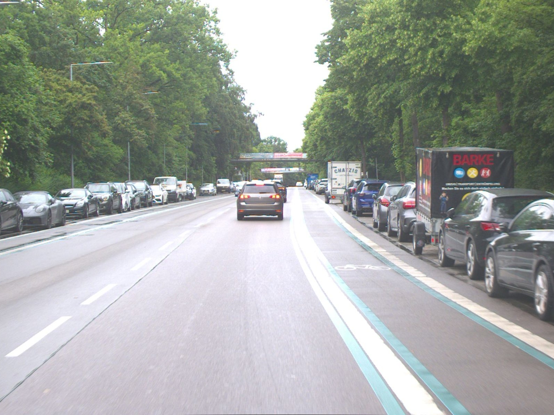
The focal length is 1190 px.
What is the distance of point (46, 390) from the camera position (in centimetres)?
869

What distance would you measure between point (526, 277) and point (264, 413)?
743cm

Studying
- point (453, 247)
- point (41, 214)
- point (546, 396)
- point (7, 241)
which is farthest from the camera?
point (41, 214)

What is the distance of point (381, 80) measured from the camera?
57.4 meters

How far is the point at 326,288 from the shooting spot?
675 inches

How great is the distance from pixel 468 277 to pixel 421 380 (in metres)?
10.1

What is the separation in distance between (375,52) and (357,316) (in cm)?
3410

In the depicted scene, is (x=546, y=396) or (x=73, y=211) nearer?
(x=546, y=396)

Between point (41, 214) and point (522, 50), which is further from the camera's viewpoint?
point (522, 50)

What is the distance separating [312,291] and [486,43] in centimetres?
2842

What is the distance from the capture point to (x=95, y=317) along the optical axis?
42.9 ft

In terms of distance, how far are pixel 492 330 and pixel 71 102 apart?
174 feet

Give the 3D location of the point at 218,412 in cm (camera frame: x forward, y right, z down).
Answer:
(786, -39, 135)

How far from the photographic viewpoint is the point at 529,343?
37.5ft

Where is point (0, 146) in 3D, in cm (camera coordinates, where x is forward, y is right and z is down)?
(4612, -1075, -237)

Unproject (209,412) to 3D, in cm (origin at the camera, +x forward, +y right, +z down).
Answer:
(790, -45, 136)

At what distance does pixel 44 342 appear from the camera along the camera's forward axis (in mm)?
11406

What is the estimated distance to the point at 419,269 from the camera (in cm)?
2048

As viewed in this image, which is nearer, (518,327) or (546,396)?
(546,396)

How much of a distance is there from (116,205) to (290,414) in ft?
160

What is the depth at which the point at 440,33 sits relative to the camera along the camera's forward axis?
45.8 meters

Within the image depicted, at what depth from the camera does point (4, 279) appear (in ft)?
63.0

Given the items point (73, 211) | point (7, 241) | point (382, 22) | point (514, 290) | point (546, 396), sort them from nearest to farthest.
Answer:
1. point (546, 396)
2. point (514, 290)
3. point (7, 241)
4. point (73, 211)
5. point (382, 22)
